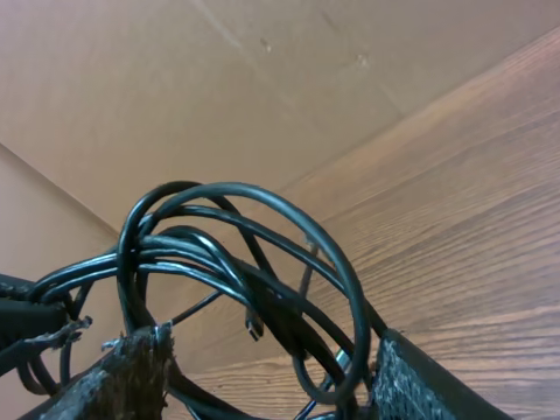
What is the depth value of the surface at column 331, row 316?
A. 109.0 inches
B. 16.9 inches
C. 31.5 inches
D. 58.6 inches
B
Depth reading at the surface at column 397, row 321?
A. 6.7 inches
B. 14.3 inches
B
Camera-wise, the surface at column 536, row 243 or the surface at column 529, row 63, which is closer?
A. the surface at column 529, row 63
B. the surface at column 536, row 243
B
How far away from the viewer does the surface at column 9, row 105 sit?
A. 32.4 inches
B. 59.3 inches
A
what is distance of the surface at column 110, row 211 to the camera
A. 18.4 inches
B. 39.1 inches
B
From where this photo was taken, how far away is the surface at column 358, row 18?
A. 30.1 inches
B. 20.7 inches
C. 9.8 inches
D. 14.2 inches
B
